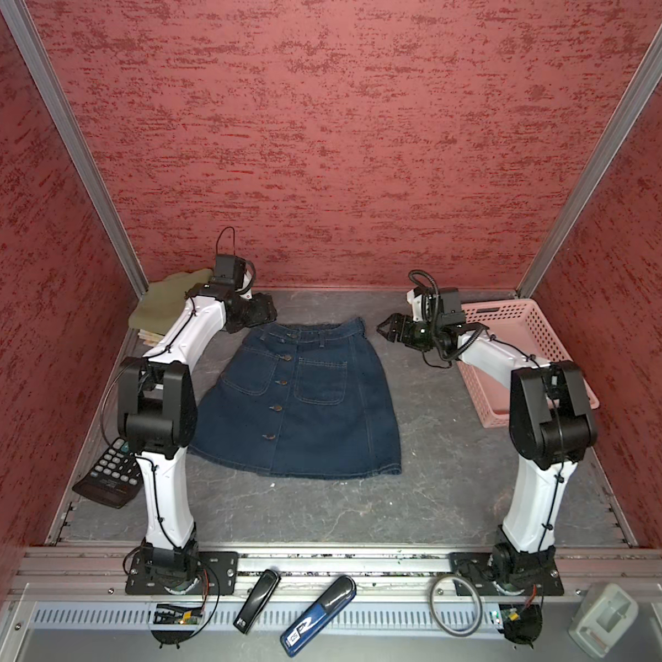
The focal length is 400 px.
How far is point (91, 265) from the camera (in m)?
0.99
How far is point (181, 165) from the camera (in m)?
0.96
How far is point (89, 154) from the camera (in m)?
0.94
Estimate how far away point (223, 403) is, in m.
0.96
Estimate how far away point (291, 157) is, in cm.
93.8
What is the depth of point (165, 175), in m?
0.98
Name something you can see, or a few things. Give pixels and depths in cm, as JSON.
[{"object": "olive green skirt", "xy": [160, 302], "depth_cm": 115.1}, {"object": "floral pastel skirt", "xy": [144, 334], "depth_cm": 109.4}, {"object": "dark blue skirt", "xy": [309, 399], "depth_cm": 98.6}]
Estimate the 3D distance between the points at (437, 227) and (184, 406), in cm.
84.8
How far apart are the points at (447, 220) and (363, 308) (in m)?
0.34
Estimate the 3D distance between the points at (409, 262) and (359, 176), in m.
0.33
